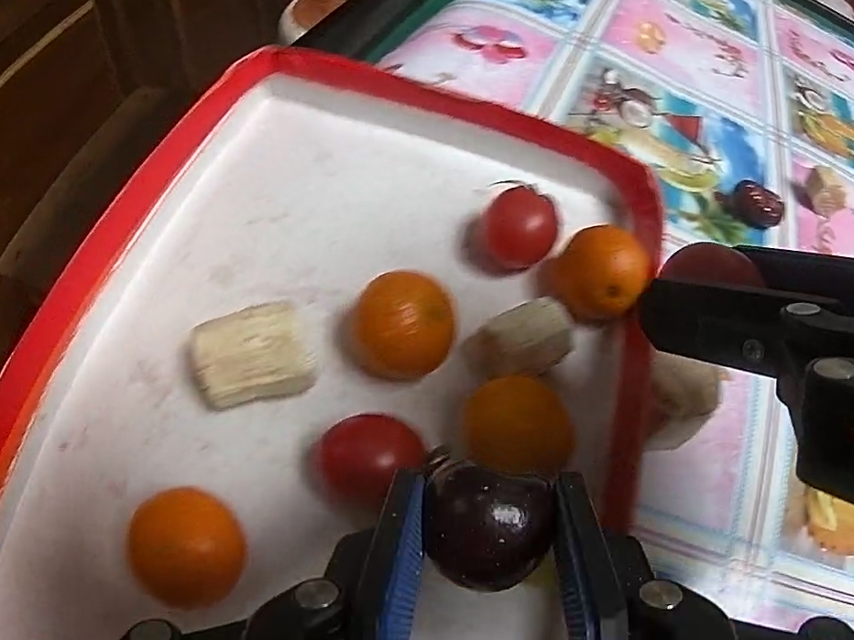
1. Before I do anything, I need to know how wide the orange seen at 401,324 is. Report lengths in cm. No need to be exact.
Around 4 centimeters
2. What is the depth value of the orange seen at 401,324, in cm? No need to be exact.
Around 17 centimeters
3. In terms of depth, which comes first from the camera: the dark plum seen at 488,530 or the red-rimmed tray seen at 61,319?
The dark plum
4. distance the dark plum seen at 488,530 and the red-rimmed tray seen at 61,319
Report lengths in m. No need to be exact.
Around 0.16 meters
